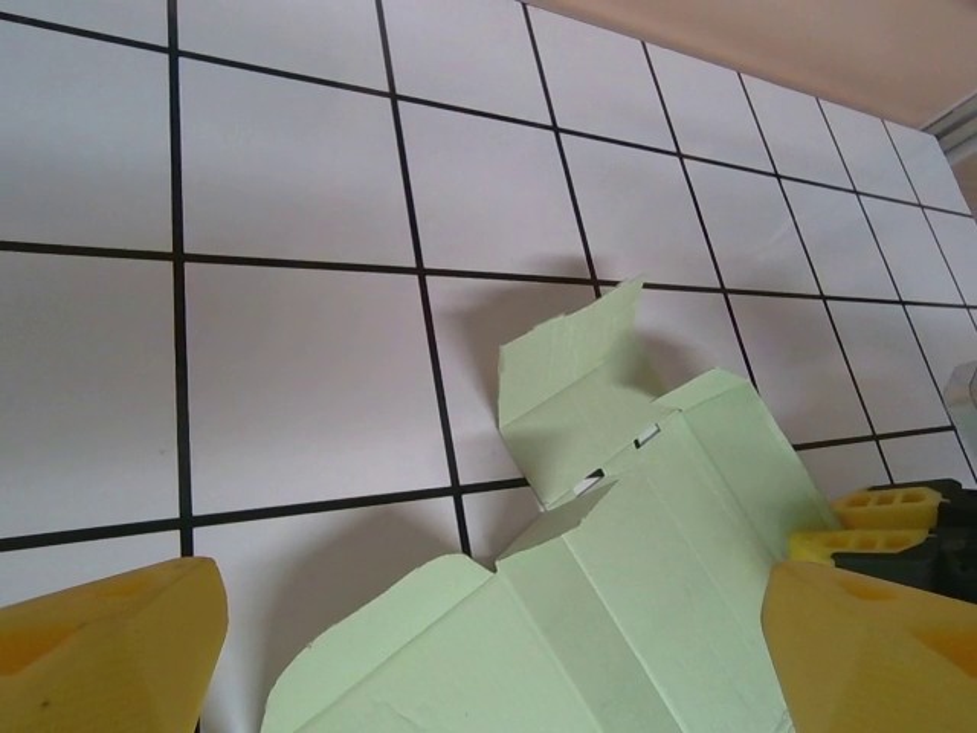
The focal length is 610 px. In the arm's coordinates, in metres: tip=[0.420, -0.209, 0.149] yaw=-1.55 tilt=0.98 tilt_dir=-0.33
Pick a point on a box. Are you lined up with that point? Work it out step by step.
Box: at (657, 535)
Where the gripper would land if lowered vertically: (305, 621)
Offset right in the image ~ 0.150 m
Offset up in the image ~ 0.038 m
Image right, in the arm's axes = (cos(yaw), sin(yaw)) = (cos(-1.55), sin(-1.55)) = (0.021, -1.000)
Image up, in the arm's axes = (-sin(yaw), cos(yaw)) = (1.000, 0.021)
Move = offset right * image right + offset up * image up = 0.150 * (0.021, -1.000) + 0.038 * (1.000, 0.021) = (0.041, -0.149) m
Goal = tip + move = (0.420, -0.209) + (0.041, -0.149) = (0.461, -0.358) m
Distance to move = sqrt(0.041**2 + (-0.149)**2) = 0.155 m
Lined up (within 0.02 m)? 0.155 >= 0.02, so no
